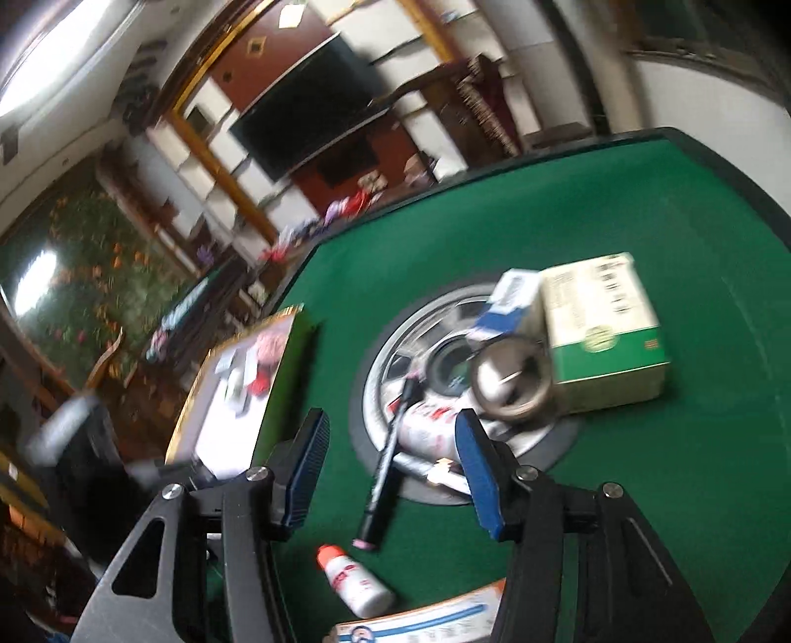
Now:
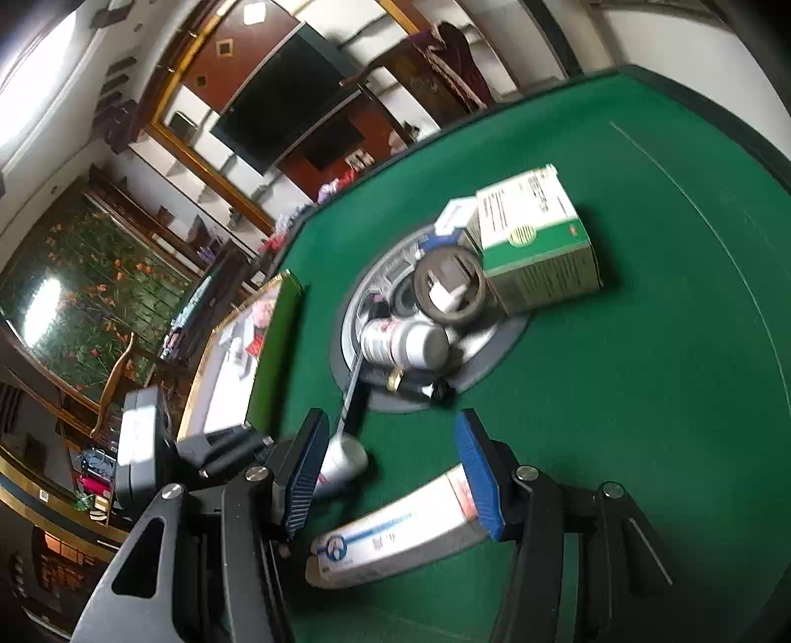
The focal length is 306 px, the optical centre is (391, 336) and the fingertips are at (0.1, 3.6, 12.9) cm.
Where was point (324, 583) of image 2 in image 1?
out of view
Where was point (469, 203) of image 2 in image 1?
[530, 278]
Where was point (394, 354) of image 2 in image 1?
[442, 449]
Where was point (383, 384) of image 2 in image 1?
[421, 474]
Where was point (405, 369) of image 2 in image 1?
[451, 464]
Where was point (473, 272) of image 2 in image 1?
[532, 364]
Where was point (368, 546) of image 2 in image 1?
[401, 641]
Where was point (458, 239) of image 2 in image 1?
[520, 322]
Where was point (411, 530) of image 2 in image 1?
[453, 630]
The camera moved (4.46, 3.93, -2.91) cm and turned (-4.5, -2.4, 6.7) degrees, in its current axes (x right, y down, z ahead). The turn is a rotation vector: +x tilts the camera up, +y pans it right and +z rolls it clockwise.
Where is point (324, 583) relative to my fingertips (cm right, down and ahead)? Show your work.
Same point in image 1: out of view, so can't triangulate
Estimated depth ≈ 15.1 cm
Right of the camera ≈ -4.5 cm
Down from the camera ≈ 16.6 cm
From the fingertips = (right, down, depth) - fingertips = (-4.5, 16.6, 15.1) - (0.1, 3.6, 12.9) = (-4.6, 13.0, 2.2) cm
If I closed now, would that point be between the fingertips? no
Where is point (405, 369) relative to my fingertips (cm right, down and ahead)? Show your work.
Same point in image 1: (451, 464)
Lens distortion: too large to triangulate
Estimated depth ≈ 21.0 cm
Right of the camera = (x - centre x) * depth / focal length = (405 - 391) * 21.0 / 306 = 1.0 cm
Down from the camera = (y - centre y) * depth / focal length = (369 - 336) * 21.0 / 306 = 2.3 cm
From the fingertips = (right, down, depth) - fingertips = (1.0, 2.3, 21.0) - (0.1, 3.6, 12.9) = (0.9, -1.3, 8.1) cm
If I closed now, would that point be between the fingertips? no
